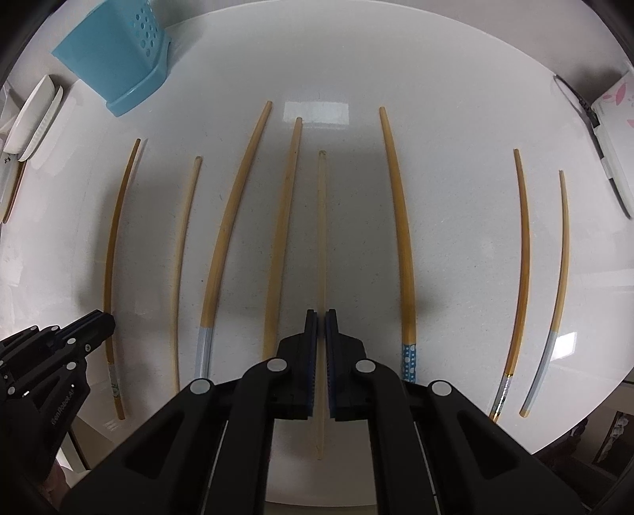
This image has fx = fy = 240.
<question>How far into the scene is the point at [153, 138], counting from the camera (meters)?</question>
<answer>The point at [153, 138] appears at a camera distance of 0.153 m.</answer>
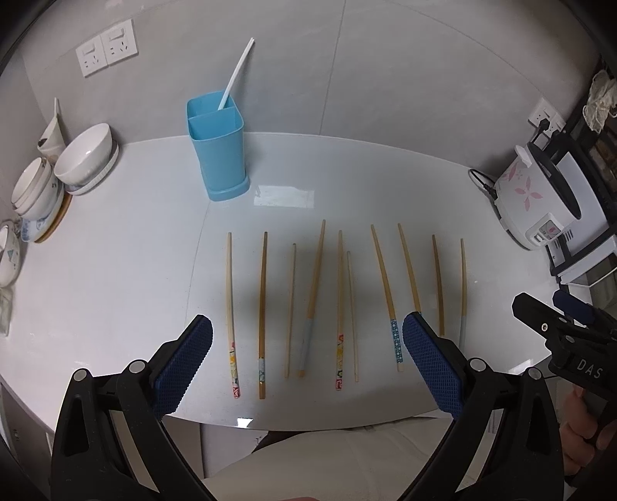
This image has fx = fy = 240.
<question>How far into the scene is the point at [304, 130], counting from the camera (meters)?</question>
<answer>The point at [304, 130] appears at a camera distance of 0.471 m.</answer>
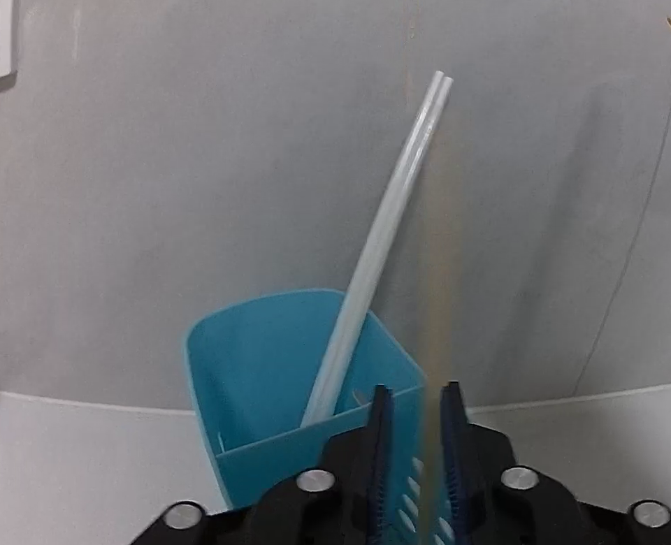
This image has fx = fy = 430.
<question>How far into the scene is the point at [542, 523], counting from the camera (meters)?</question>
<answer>The point at [542, 523] appears at a camera distance of 0.059 m.</answer>
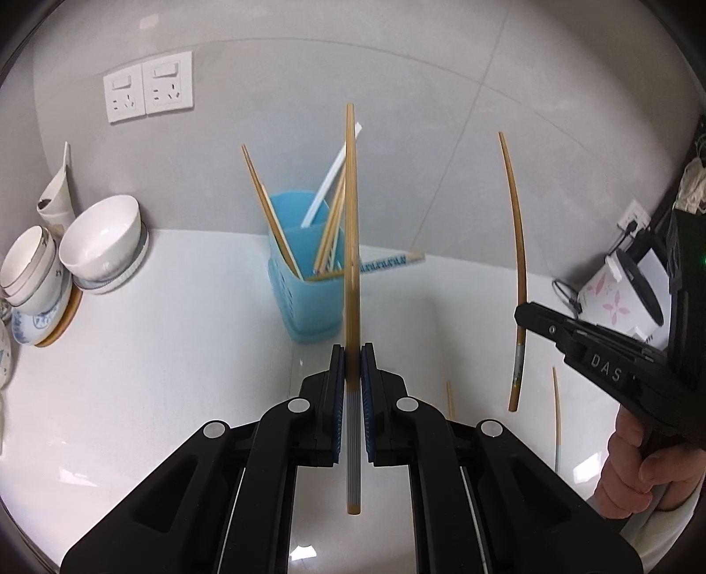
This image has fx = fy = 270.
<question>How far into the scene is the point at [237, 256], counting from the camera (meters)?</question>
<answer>The point at [237, 256] appears at a camera distance of 0.426 m.</answer>
